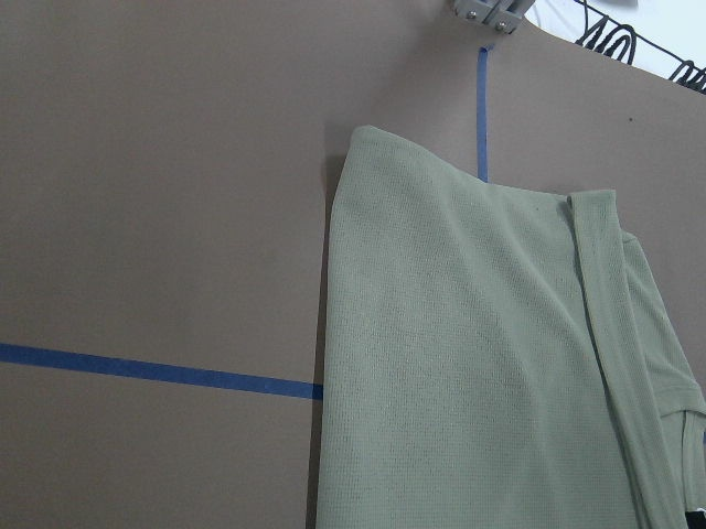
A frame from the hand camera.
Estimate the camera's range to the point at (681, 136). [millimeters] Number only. 572
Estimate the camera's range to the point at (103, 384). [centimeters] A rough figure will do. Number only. 30
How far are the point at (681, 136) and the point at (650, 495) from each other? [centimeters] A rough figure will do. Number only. 39
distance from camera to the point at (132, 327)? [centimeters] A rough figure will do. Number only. 31
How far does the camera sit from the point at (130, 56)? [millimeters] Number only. 369
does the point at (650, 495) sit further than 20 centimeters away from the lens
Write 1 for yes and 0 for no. 1
